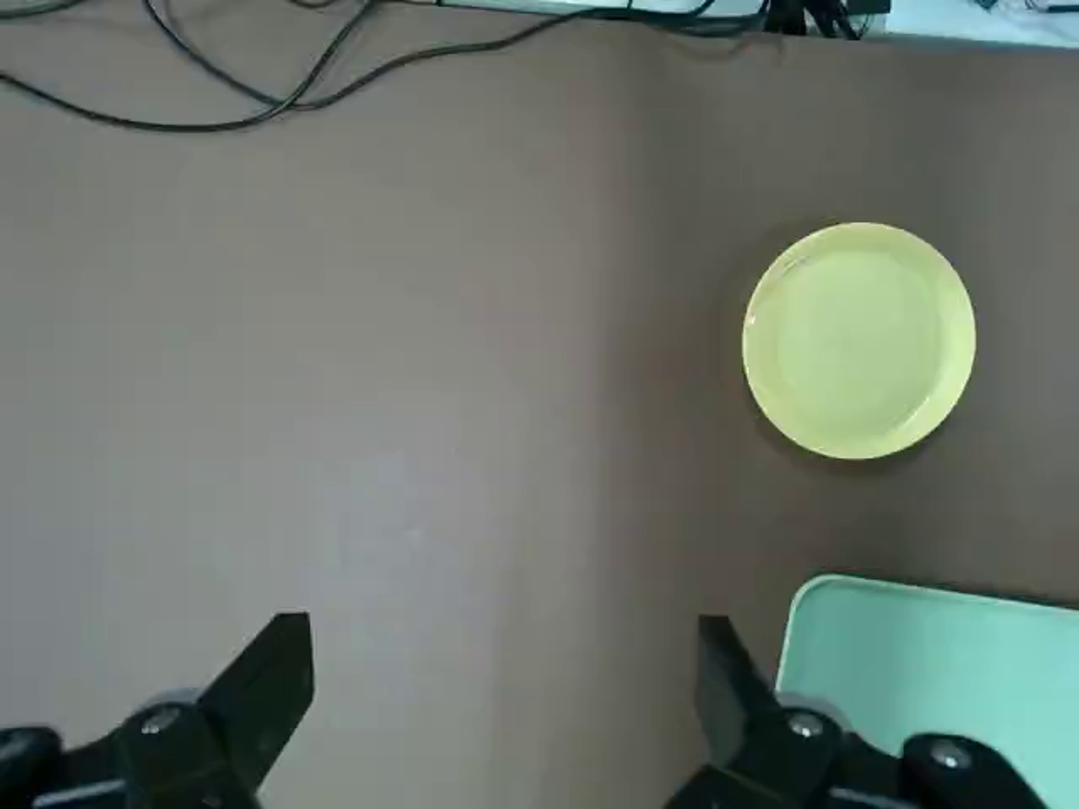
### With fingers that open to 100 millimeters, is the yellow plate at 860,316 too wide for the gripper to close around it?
yes

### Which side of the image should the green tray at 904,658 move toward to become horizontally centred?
left

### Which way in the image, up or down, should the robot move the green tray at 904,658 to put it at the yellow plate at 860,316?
up

